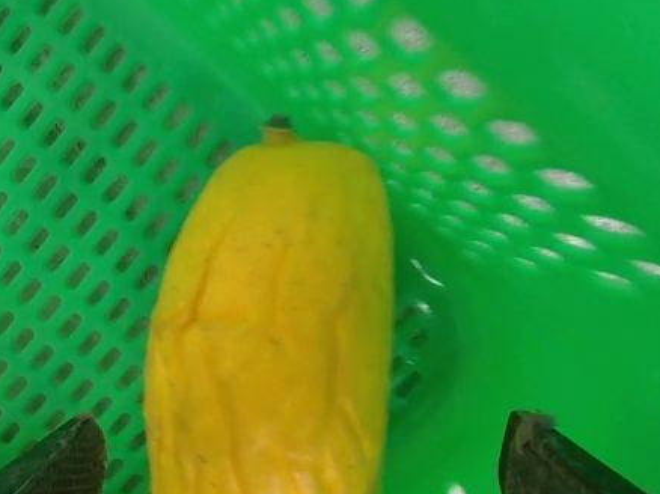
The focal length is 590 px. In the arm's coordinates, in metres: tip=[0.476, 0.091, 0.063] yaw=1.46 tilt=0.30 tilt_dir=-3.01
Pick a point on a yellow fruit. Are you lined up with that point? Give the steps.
Yellow fruit: pixel (270, 348)
Going straight down, the gripper lands at: (303, 447)
Gap right in the image ≈ -0.006 m
Gap up in the image ≈ 0.015 m
Image right, in the arm's axes = (cos(yaw), sin(yaw)) = (cos(1.46), sin(1.46)) = (0.111, 0.994)
Image up, in the arm's axes = (-sin(yaw), cos(yaw)) = (-0.994, 0.111)
Move = gap right × image right + gap up × image up = -0.006 × (0.111, 0.994) + 0.015 × (-0.994, 0.111) = (-0.016, -0.004) m
Goal = tip + move = (0.476, 0.091) + (-0.016, -0.004) = (0.460, 0.087) m
Distance to move = √((-0.016)² + (-0.004)²) = 0.016 m
Lined up (within 0.02 m)? 0.016 < 0.02, so yes
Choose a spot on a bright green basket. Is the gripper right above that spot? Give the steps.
Bright green basket: pixel (41, 50)
Going straight down, the gripper lands at: (303, 447)
Gap right in the image ≈ -0.065 m
Gap up in the image ≈ 0.069 m
Image right, in the arm's axes = (cos(yaw), sin(yaw)) = (cos(1.46), sin(1.46)) = (0.111, 0.994)
Image up, in the arm's axes = (-sin(yaw), cos(yaw)) = (-0.994, 0.111)
Move = gap right × image right + gap up × image up = -0.065 × (0.111, 0.994) + 0.069 × (-0.994, 0.111) = (-0.076, -0.057) m
Goal = tip + move = (0.476, 0.091) + (-0.076, -0.057) = (0.400, 0.034) m
Distance to move = √((-0.076)² + (-0.057)²) = 0.095 m
Lined up (within 0.02 m)? 0.095 ≥ 0.02, so no
